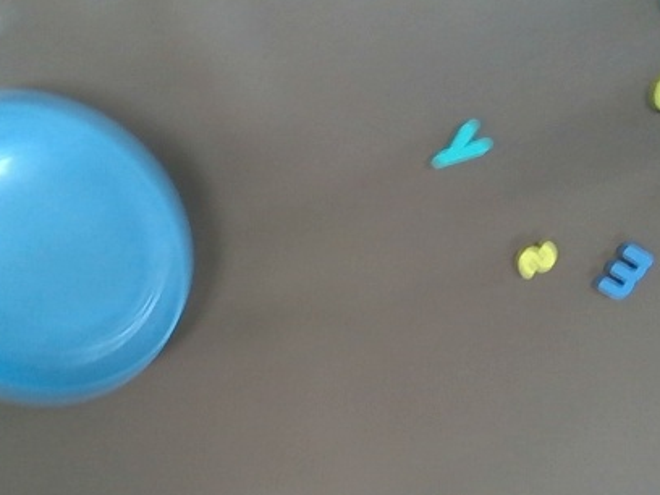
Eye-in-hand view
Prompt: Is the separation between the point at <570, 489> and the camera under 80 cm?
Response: Yes

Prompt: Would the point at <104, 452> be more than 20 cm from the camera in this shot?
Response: Yes

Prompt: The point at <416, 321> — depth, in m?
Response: Approximately 0.443 m

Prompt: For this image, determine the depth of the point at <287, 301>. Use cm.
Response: Approximately 42.8 cm

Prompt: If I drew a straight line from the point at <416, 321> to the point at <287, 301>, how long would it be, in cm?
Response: Approximately 9.2 cm

